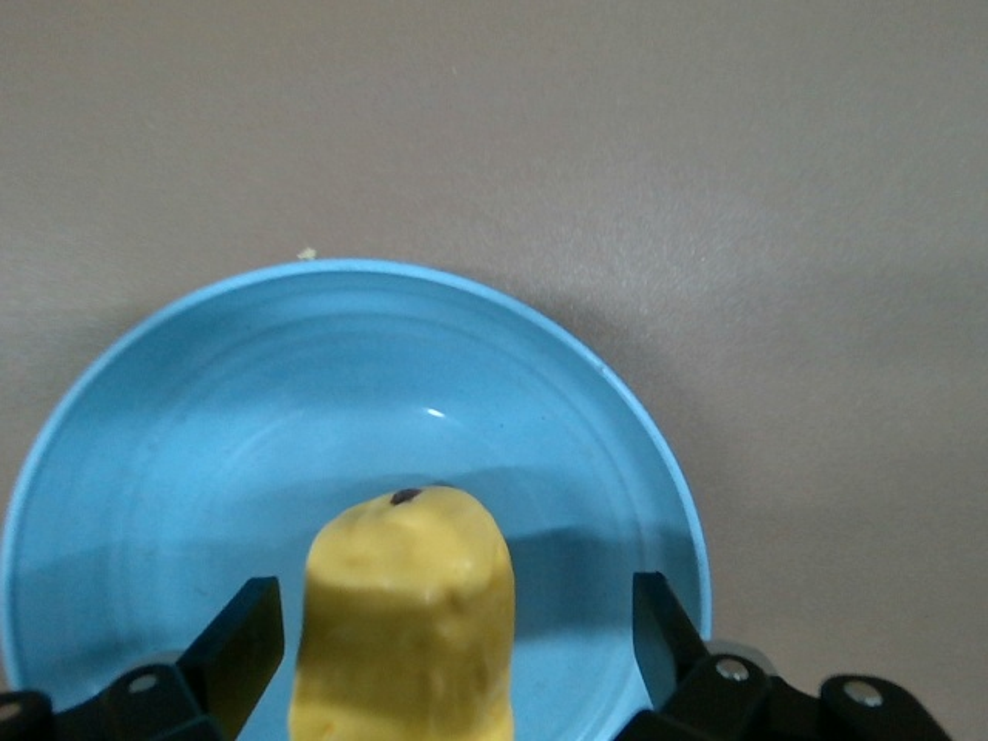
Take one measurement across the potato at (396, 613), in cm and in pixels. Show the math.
Actual size ≈ 5.1 cm
Endpoints: (304, 613), (514, 613)
Size in pixels = 514 - 304 = 210 px
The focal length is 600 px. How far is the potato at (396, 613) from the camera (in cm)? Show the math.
Distance = focal length × actual size / size in pixels = 600 × 5.1 / 210 = 14.6 cm
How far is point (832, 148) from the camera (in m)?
0.174
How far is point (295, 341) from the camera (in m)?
0.172
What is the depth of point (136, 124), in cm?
17.7
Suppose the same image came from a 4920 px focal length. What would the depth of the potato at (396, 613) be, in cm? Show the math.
Distance = focal length × actual size / size in pixels = 4920 × 5.1 / 210 = 119.5 cm
